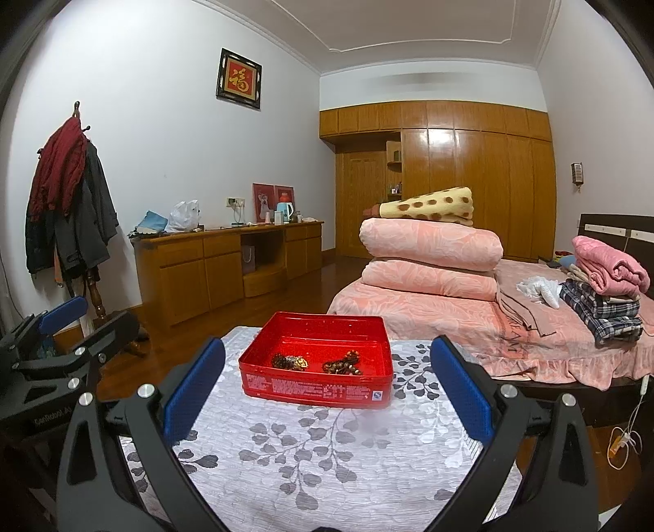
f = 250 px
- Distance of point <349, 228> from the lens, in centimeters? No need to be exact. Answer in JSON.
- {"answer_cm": 417}
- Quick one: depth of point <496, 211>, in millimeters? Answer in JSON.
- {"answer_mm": 2699}
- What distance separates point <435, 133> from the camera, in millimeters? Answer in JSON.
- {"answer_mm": 2837}
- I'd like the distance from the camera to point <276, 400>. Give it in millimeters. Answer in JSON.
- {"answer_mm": 364}
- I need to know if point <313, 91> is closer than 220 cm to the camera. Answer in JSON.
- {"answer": false}
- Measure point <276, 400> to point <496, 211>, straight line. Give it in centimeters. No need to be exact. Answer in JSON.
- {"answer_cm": 341}
